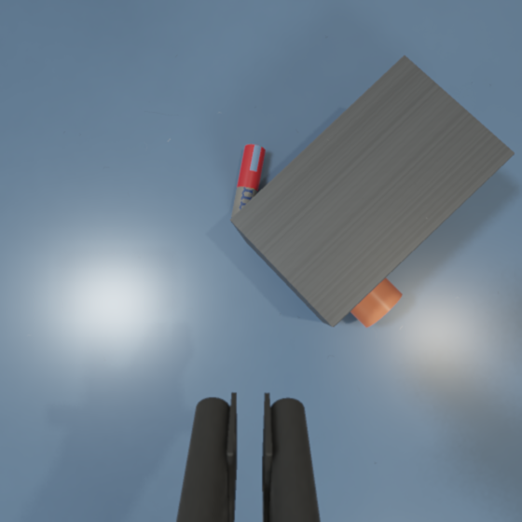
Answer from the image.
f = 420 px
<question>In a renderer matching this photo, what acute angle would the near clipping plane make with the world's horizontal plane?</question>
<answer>~8°</answer>
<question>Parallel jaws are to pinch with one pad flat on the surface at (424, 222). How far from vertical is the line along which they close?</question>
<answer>~0°</answer>
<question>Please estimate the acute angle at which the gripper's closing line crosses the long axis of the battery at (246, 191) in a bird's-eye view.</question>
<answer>~80°</answer>
